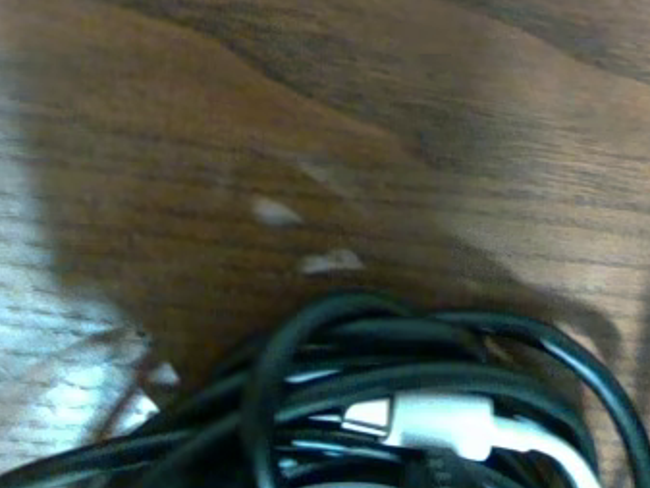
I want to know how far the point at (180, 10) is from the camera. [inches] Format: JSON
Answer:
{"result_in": 3.3}
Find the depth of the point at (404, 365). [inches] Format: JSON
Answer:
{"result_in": 3.9}
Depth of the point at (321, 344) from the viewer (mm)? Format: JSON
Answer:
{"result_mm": 100}
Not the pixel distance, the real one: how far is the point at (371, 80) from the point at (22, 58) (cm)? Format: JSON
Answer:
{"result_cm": 4.7}
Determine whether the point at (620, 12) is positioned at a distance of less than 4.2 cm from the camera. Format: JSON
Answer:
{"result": false}
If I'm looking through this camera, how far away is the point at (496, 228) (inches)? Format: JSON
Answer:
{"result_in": 4.1}
